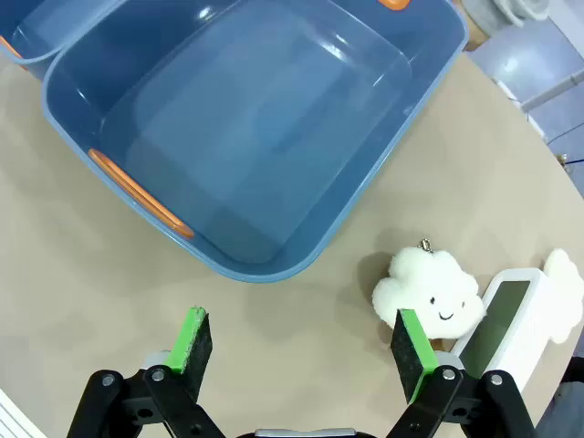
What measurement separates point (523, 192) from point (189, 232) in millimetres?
346

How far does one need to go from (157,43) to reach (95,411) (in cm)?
25.8

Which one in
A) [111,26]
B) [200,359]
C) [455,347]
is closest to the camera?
[200,359]

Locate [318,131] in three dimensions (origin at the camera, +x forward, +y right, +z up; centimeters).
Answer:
(26.3, 2.1, 7.7)

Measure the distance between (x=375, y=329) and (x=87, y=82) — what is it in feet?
0.966

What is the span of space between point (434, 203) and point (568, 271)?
18.5 centimetres

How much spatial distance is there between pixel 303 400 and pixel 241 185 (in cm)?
17.7

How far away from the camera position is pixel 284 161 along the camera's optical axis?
255 mm

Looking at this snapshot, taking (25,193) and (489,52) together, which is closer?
(25,193)

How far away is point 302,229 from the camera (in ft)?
0.740

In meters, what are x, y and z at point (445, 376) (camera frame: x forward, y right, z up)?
(0.083, 0.045, -0.045)

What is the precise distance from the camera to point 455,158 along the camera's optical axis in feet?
0.968

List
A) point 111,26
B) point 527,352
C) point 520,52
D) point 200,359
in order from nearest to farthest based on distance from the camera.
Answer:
point 200,359
point 111,26
point 527,352
point 520,52

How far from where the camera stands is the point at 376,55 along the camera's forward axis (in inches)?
11.22

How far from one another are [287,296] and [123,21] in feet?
0.777

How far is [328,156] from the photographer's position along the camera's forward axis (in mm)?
261

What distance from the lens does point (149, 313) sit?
0.230 m

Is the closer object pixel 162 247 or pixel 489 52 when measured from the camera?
pixel 162 247

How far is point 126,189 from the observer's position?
160 mm

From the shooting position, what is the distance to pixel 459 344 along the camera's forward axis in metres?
0.255

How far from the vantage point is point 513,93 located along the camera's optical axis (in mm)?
1377

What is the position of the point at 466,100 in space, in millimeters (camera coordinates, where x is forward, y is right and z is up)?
(310, 192, 137)

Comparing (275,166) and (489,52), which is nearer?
(275,166)
